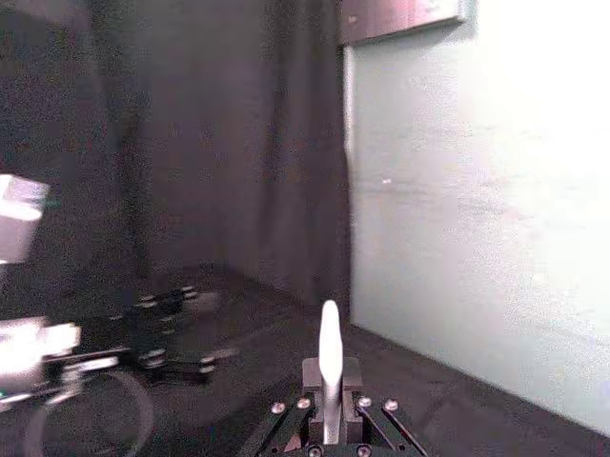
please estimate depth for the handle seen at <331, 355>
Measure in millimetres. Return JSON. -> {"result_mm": 147}
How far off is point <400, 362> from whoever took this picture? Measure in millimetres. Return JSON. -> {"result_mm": 478}
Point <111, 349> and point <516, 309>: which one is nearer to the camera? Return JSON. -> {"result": "point <111, 349>"}
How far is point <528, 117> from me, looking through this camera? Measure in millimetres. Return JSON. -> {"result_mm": 619}
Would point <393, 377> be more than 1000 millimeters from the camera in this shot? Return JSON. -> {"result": false}
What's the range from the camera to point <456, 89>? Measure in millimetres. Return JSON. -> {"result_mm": 694}
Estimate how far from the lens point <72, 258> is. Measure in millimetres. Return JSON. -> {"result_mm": 698}
